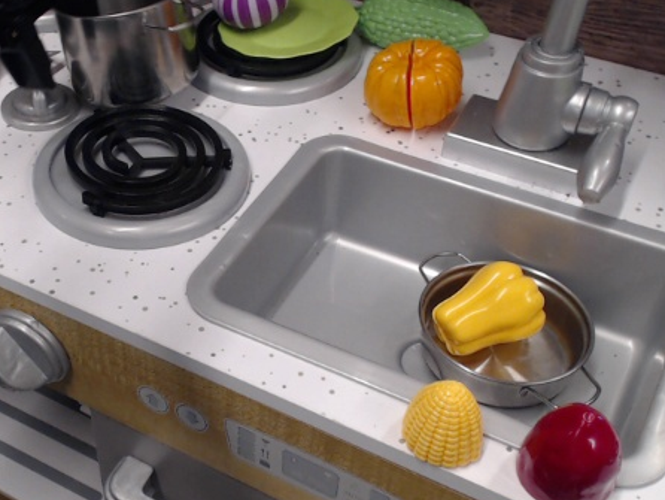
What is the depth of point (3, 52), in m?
0.55
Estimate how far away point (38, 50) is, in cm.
54.2
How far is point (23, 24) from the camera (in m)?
0.53
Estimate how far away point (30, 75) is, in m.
0.56
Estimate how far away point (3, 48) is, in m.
0.53
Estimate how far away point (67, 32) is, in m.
0.60
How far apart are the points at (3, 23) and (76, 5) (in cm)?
7.2
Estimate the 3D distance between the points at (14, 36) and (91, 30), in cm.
7.5
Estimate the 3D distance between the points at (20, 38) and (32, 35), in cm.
0.9
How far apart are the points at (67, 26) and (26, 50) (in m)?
0.07
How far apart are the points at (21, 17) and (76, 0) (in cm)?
6.5
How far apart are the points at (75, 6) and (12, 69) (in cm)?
6.4
